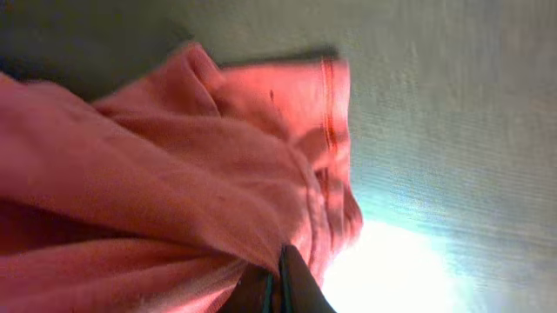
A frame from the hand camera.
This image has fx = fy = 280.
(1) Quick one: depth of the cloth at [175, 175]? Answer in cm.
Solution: 13.2 cm from the camera.
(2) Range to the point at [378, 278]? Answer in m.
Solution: That's 0.195 m.
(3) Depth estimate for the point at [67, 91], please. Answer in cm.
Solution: Approximately 15.7 cm.
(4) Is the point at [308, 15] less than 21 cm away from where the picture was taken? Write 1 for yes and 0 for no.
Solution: 1
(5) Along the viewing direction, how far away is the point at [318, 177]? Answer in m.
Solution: Roughly 0.164 m from the viewpoint.
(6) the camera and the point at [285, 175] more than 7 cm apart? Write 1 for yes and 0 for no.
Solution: 1
